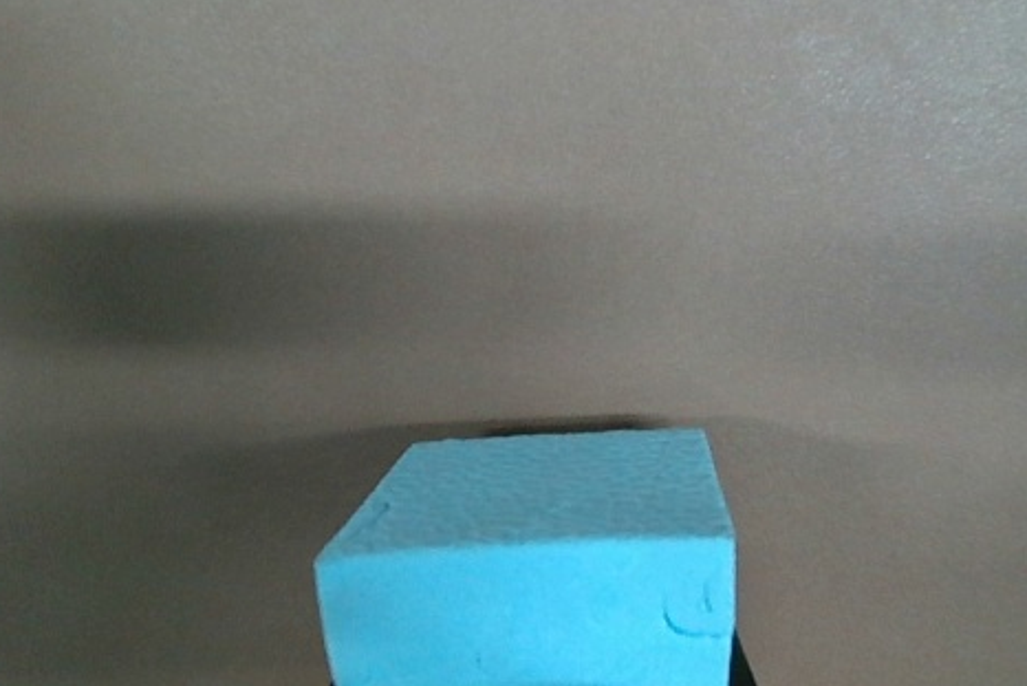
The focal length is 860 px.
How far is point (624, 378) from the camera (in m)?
0.19
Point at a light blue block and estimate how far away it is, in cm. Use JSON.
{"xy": [525, 594], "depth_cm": 11.3}
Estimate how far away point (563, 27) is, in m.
0.17
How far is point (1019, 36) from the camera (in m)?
0.17
